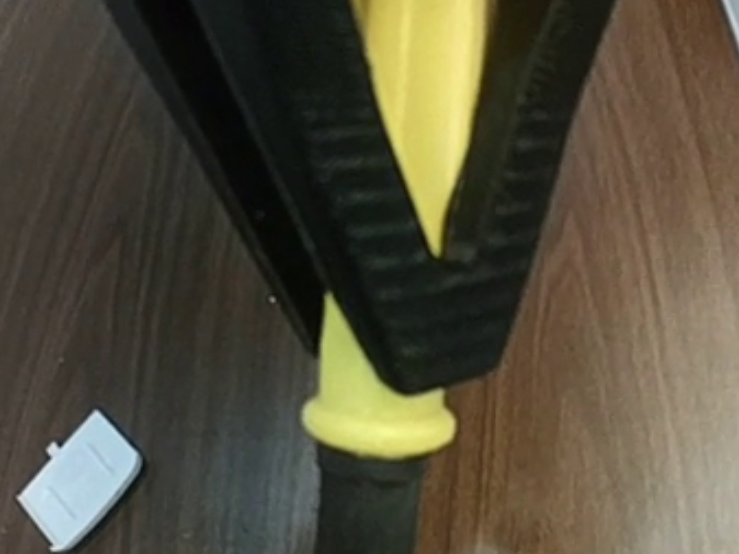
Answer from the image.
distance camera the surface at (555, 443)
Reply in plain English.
From the lens, the surface at (555, 443) is about 229 mm away.
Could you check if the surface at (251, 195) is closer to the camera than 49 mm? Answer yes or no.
no
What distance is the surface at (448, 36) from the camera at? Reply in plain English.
The z-distance from the camera to the surface at (448, 36) is 80 mm.
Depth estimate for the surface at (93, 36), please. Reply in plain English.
The depth of the surface at (93, 36) is 383 mm.
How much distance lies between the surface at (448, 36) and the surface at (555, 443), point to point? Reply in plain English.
The surface at (448, 36) and the surface at (555, 443) sit about 178 mm from each other.
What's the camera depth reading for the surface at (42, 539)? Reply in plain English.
In camera coordinates, the surface at (42, 539) has a depth of 249 mm.
